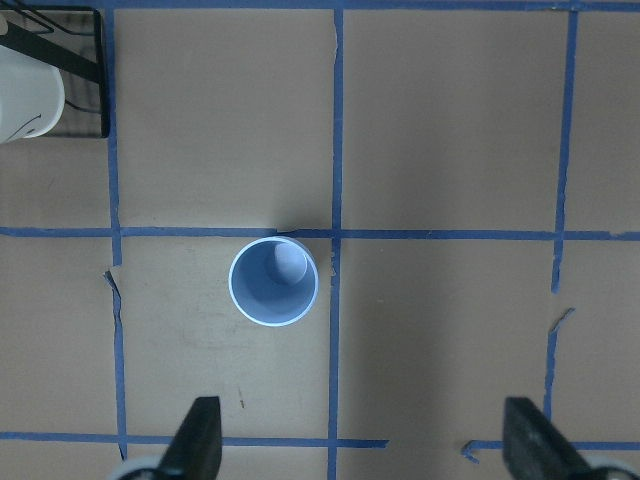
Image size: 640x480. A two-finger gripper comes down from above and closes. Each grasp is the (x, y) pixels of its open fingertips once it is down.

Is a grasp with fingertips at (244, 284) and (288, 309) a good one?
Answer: No

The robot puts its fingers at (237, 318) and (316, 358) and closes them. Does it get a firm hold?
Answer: No

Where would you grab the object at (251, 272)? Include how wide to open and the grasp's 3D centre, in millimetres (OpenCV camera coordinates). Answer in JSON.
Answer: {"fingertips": [[232, 258], [318, 299]], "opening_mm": 90, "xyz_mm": [-44, 35, 438]}

